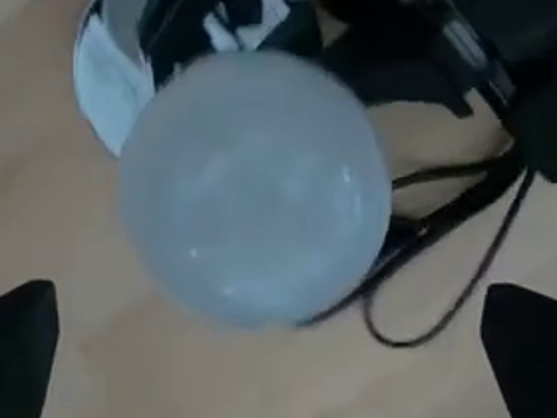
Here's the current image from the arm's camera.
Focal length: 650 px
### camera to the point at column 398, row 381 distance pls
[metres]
approx. 0.369 m

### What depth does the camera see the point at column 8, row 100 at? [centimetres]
approx. 25.2 cm

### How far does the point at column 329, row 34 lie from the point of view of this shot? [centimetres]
approx. 26.8 cm

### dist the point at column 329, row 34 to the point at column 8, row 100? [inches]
approx. 5.3 in

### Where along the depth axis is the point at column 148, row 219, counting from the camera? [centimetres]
approx. 13.3 cm

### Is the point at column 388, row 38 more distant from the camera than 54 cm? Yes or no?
no

